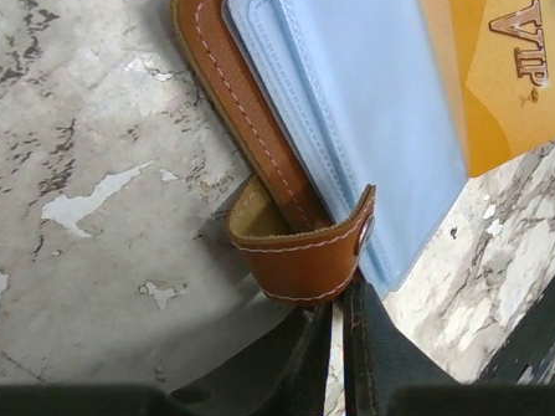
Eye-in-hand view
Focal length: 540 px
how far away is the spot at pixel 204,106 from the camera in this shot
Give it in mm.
That's 112 mm.
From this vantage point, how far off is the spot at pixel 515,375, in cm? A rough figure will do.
Approximately 27 cm.
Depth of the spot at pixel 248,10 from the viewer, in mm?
Estimated at 98 mm.
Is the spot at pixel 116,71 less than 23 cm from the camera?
yes
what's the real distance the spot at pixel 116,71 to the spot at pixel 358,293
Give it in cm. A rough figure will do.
Estimated: 7 cm.
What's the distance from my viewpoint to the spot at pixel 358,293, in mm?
Its depth is about 129 mm.
